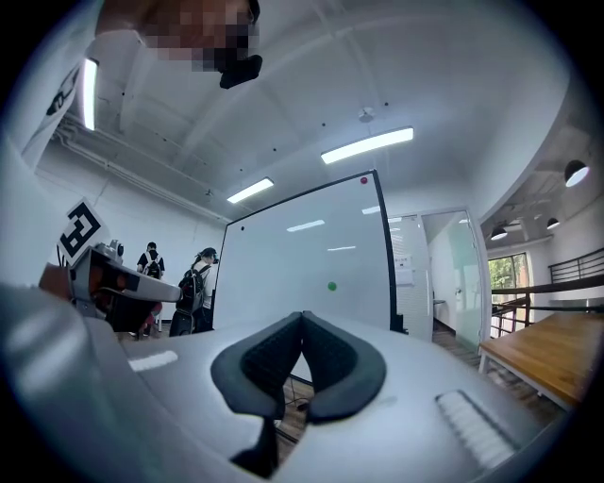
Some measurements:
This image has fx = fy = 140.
**Question:** Quick check: how far is the surface at x=244, y=141 from the magnet at x=330, y=286? [meters] Just the number.
**Answer:** 3.02

**Question:** Depth reading at the surface at x=244, y=141? [meters] Just the number.
**Answer:** 2.33

**Question:** Report the point-to-point distance between the surface at x=236, y=203 and the surface at x=323, y=224. [meters] Just the number.
**Answer:** 3.78

